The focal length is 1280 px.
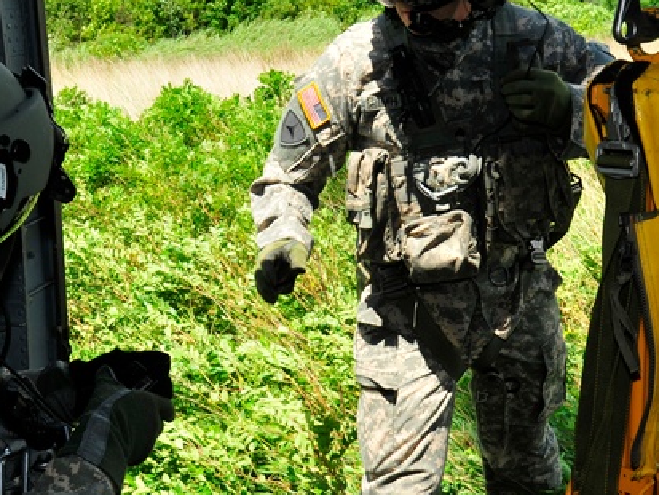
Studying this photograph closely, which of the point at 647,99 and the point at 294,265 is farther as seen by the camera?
the point at 294,265

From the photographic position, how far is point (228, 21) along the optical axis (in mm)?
21783

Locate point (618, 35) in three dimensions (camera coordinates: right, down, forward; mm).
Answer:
(466, -341, 2110)

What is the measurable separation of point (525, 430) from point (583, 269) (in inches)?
103

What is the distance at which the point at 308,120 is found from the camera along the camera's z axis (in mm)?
3851

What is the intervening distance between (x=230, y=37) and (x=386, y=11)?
16532 millimetres

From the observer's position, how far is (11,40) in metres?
3.18

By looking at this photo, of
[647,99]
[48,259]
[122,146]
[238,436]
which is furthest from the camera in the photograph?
[122,146]

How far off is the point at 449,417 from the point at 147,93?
840 cm

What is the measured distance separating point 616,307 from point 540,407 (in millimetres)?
1848

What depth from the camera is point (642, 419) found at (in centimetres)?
225

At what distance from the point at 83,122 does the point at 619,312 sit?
7623mm

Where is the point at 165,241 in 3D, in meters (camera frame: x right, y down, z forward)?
(-0.92, -0.03, 7.08)

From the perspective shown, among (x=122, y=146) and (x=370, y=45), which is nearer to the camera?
(x=370, y=45)

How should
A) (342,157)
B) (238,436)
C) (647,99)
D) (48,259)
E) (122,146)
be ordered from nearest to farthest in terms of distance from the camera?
(647,99), (48,259), (342,157), (238,436), (122,146)

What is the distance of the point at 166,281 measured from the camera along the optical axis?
6.44 m

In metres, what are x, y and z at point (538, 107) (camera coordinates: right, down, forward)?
(0.59, -0.39, 3.65)

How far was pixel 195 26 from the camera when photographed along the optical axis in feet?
72.7

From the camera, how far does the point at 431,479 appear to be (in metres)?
3.86

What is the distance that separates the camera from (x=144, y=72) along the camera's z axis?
13.3 m

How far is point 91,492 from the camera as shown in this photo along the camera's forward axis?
226 cm

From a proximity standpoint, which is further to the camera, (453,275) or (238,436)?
(238,436)

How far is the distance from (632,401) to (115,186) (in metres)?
6.61
